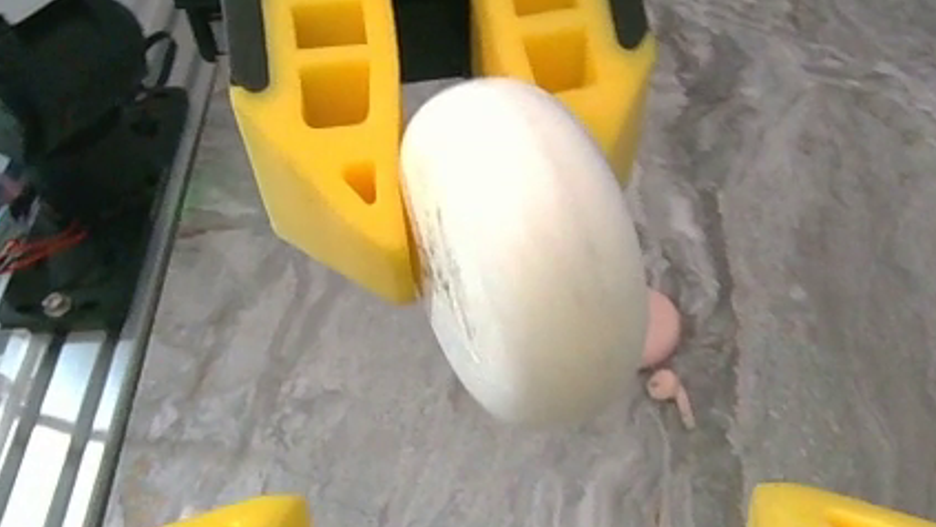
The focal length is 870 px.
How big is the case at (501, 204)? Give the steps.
Physical span ≈ 4.7 cm
Endpoints: (448, 87), (597, 413)
Span in pixels = √((597 - 448)² + (413 - 87)²) = 358 px
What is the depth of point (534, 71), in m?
0.14
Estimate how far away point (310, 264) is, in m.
0.51
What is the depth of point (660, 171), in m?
0.56
